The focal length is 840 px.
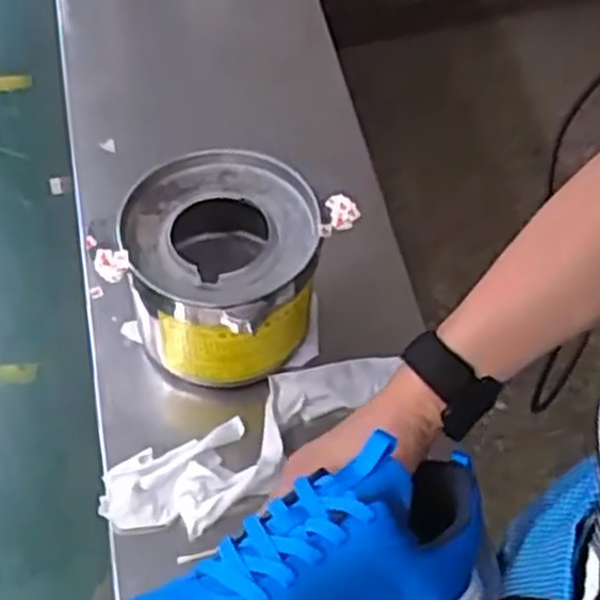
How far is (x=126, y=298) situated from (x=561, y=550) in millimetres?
382

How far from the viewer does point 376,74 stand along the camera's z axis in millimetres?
1797

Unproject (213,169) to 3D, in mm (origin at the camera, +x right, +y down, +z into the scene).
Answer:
(-66, -94, 639)

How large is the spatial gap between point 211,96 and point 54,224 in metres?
0.851

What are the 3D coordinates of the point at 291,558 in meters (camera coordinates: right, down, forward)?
(-0.004, 0.123, 0.387)

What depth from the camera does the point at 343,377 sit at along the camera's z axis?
642 mm

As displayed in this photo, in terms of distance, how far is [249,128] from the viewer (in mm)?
1660

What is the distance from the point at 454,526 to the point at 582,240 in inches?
6.20

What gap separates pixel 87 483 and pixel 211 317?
184mm

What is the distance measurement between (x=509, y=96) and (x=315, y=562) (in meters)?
1.666

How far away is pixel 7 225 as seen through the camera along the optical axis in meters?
0.765

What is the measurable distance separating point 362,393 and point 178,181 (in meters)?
0.208

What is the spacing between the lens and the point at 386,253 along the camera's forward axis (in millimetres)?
743

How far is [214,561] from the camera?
1.322ft

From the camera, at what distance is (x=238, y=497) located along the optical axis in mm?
581

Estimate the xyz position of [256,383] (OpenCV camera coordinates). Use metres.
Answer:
(-0.035, 0.066, 0.654)

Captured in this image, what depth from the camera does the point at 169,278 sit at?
576mm

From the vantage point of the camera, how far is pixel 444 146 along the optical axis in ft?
6.083
